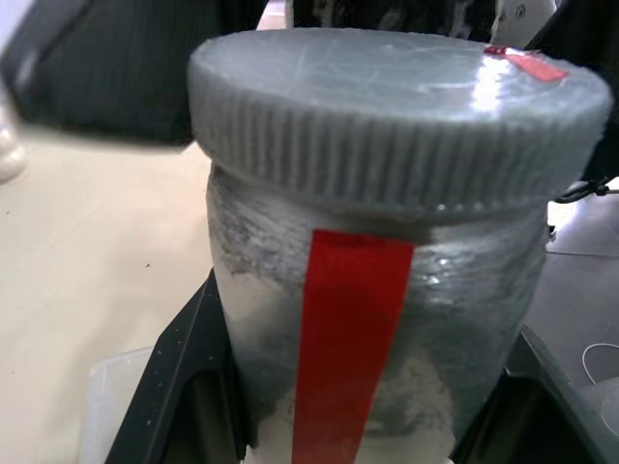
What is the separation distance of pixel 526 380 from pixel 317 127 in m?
0.050

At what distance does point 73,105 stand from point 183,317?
0.038 meters

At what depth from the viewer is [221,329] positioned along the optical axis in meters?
0.064

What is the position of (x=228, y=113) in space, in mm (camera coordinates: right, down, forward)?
(-11, -16, 51)

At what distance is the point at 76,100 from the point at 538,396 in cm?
8.2

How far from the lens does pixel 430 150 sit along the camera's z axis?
4.5cm

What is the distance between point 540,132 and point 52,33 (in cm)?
6.3

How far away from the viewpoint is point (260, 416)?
63 mm

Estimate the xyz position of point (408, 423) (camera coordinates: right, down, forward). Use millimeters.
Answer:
(15, 29, 58)

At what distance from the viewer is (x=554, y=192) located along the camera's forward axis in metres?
0.052

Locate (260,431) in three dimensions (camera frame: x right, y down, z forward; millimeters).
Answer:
(-9, 34, 65)

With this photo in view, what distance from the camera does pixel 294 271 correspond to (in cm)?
5.5

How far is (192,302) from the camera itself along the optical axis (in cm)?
7.2

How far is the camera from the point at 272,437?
2.50 inches

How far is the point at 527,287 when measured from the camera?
5.8 cm

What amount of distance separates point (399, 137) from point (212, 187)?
3.0 cm

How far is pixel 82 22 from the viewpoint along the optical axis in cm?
5.0

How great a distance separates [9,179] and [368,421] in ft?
1.680
